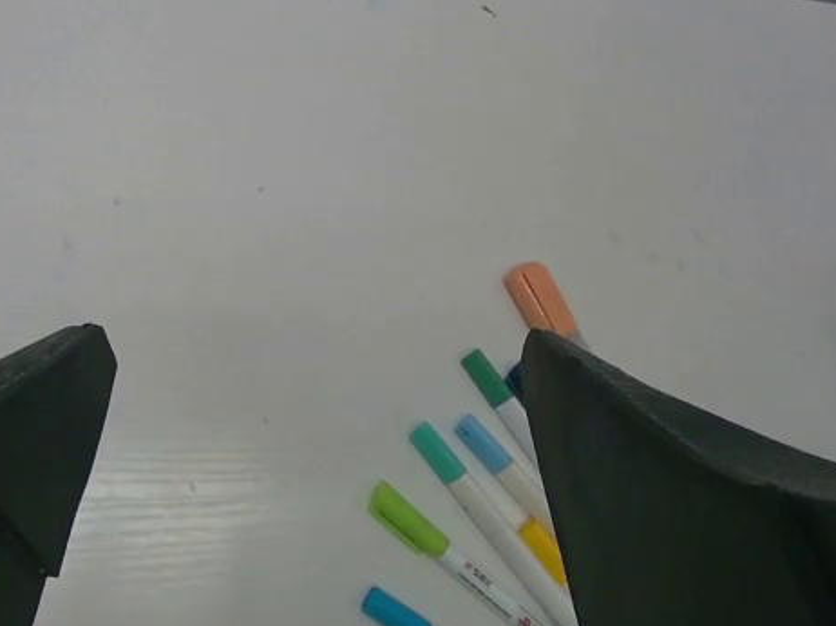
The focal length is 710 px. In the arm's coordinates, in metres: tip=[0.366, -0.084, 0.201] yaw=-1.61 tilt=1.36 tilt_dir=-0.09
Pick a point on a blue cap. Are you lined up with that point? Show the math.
Blue cap: pixel (402, 619)
Spot straight below the gripper: (214, 485)
Gap right in the image ≈ 0.085 m
Gap up in the image ≈ -0.053 m
Image right, in the arm's axes = (cos(yaw), sin(yaw)) = (cos(-1.61), sin(-1.61)) = (-0.039, -0.999)
Image up, in the arm's axes = (-sin(yaw), cos(yaw)) = (0.999, -0.039)
Move = gap right × image right + gap up × image up = 0.085 × (-0.039, -0.999) + (-0.053) × (0.999, -0.039) = (-0.056, -0.083) m
New position = tip + move = (0.366, -0.084) + (-0.056, -0.083) = (0.310, -0.167) m
Length of the move = √((-0.056)² + (-0.083)²) = 0.100 m
Lined up (within 0.02 m)? 0.100 ≥ 0.02, so no
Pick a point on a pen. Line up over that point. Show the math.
Pen: pixel (389, 505)
Spot straight below the gripper: (214, 485)
Gap right in the image ≈ 0.080 m
Gap up in the image ≈ -0.006 m
Image right, in the arm's axes = (cos(yaw), sin(yaw)) = (cos(-1.61), sin(-1.61)) = (-0.039, -0.999)
Image up, in the arm's axes = (-sin(yaw), cos(yaw)) = (0.999, -0.039)
Move = gap right × image right + gap up × image up = 0.080 × (-0.039, -0.999) + (-0.006) × (0.999, -0.039) = (-0.009, -0.080) m
New position = tip + move = (0.366, -0.084) + (-0.009, -0.080) = (0.357, -0.164) m
Length of the move = √((-0.009)² + (-0.080)²) = 0.081 m
Already lined up (within 0.02 m)? 0.081 ≥ 0.02, so no
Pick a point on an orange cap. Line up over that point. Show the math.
Orange cap: pixel (534, 292)
Spot straight below the gripper: (214, 485)
Gap right in the image ≈ 0.165 m
Gap up in the image ≈ 0.111 m
Image right, in the arm's axes = (cos(yaw), sin(yaw)) = (cos(-1.61), sin(-1.61)) = (-0.039, -0.999)
Image up, in the arm's axes = (-sin(yaw), cos(yaw)) = (0.999, -0.039)
Move = gap right × image right + gap up × image up = 0.165 × (-0.039, -0.999) + 0.111 × (0.999, -0.039) = (0.104, -0.169) m
New position = tip + move = (0.366, -0.084) + (0.104, -0.169) = (0.470, -0.253) m
Length of the move = √(0.104² + (-0.169)²) = 0.198 m
Already lined up (within 0.02 m)? 0.198 ≥ 0.02, so no
